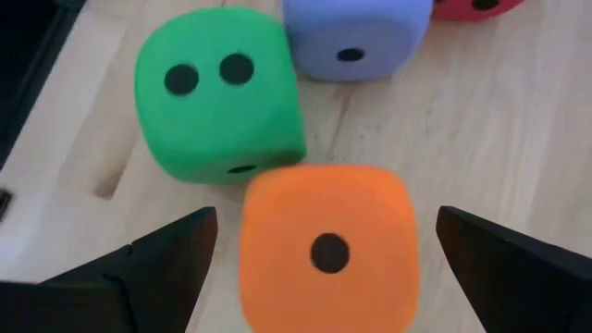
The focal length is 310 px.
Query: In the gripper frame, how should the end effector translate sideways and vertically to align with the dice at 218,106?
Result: Move the gripper 4.9cm left and 3.3cm up.
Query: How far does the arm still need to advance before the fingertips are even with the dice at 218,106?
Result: 5.6cm more.
